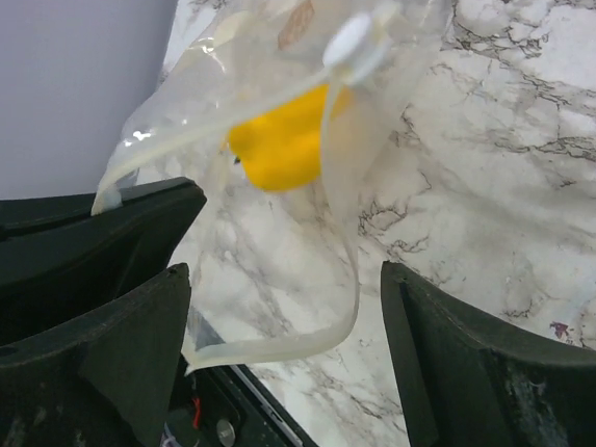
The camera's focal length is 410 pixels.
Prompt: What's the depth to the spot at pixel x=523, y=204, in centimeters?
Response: 24.9

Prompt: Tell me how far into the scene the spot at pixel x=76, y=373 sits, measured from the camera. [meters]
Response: 0.073

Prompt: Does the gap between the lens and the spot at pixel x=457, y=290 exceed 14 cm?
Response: yes

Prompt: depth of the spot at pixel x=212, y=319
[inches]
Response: 18.4

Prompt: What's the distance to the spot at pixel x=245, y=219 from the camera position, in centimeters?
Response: 42.4

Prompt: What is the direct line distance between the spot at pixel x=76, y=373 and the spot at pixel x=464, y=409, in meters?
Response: 0.072

